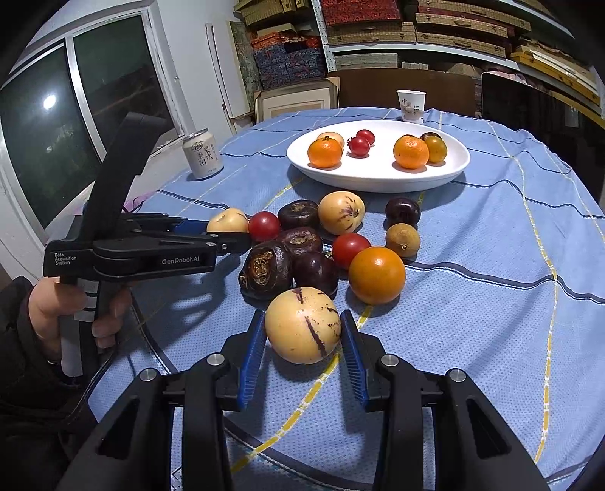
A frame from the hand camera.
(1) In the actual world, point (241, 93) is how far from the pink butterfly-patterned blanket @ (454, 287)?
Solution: No pink butterfly-patterned blanket in view
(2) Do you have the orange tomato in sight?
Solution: Yes
